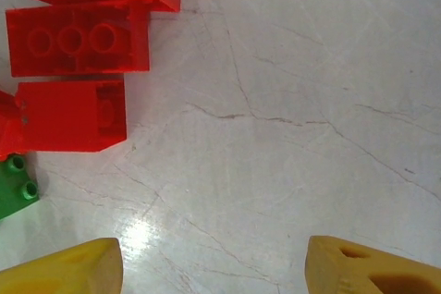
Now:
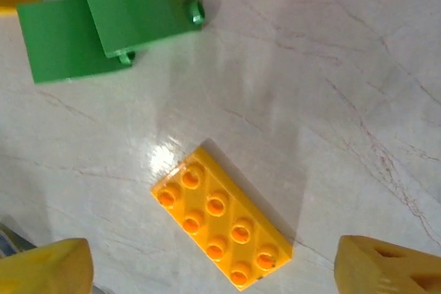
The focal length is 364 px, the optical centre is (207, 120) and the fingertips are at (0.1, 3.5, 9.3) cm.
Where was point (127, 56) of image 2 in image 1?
out of view
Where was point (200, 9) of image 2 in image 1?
[29, 189]
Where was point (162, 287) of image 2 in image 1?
out of view
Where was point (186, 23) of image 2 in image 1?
[23, 200]
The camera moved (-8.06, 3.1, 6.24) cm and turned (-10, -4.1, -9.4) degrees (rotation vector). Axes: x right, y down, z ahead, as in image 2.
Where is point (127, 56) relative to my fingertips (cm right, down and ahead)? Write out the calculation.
In image 1: out of view, so can't triangulate
Depth by eye ~ 15.3 cm
Right of the camera = (x - centre x) * depth / focal length = (127 - 207) * 15.3 / 364 = -3.4 cm
Down from the camera = (y - centre y) * depth / focal length = (56 - 120) * 15.3 / 364 = -2.7 cm
From the fingertips = (right, down, depth) - fingertips = (-3.4, -2.7, 15.3) - (0.1, 3.5, 9.3) = (-3.5, -6.2, 6.0) cm
Between the fingers? no
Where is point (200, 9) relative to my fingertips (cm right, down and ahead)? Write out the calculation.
In image 1: (29, 189)
Lens distortion: small
With the camera's turn undone = (29, 189) rotated by (10, 4.1, 9.4) degrees = (59, 97)
Disparity in x = 59 - 200 = -141 px
Pixels from centre = 59 - 207 = -148 px
Depth = (focal length * move right - pixels from centre * move ahead) / disparity = (364 * (-8.06) - (-148) * 6.24) / (-141) = (-2933.84 - (-923.52)) / (-141) = -2010.32 / (-141) = 14.3 cm
Right of the camera = (x - centre x) * depth / focal length = (200 - 207) * 14.3 / 364 = -0.3 cm
Down from the camera = (y - centre y) * depth / focal length = (9 - 120) * 14.3 / 364 = -4.4 cm
From the fingertips = (right, down, depth) - fingertips = (-0.3, -4.4, 14.3) - (0.1, 3.5, 9.3) = (-0.4, -7.9, 5.0) cm
Between the fingers? no
